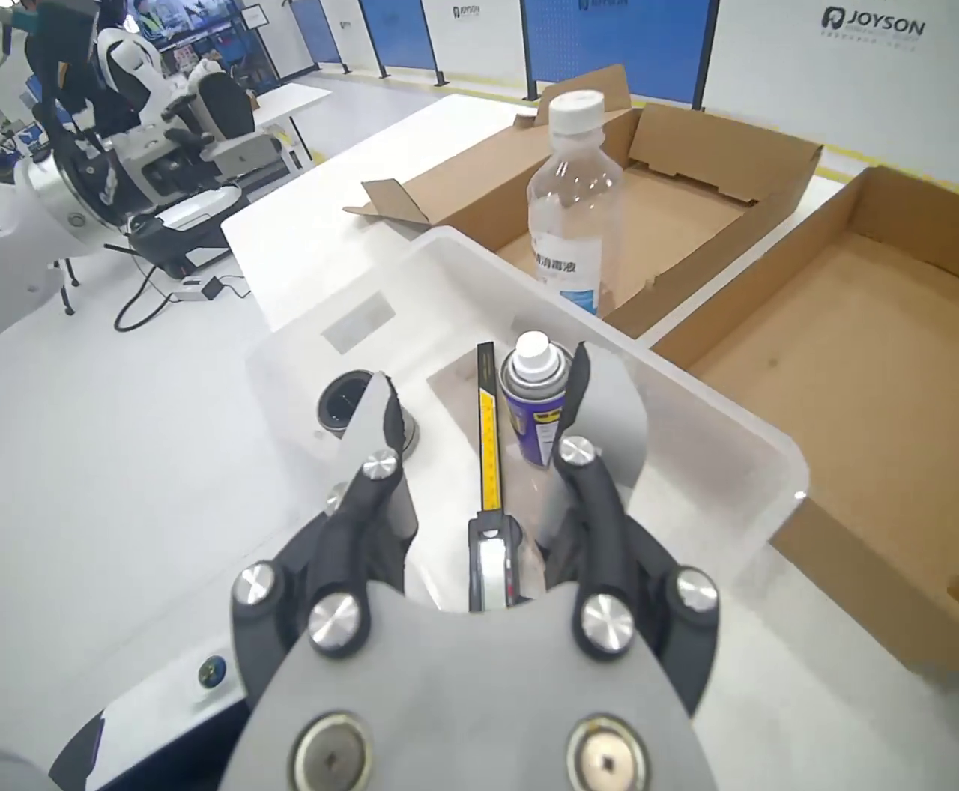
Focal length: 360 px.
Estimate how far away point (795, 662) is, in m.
0.173
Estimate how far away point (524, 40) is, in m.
2.692
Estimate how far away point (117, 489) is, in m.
1.307
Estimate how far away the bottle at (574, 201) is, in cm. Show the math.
True size ≈ 5.7 cm
Edges: (528, 200), (620, 203)
Apparent size = √((620 - 528)² + (203 - 200)²) = 92 px
Distance = focal length · true size / apparent size = 360 · 5.7 / 92 = 22.3 cm
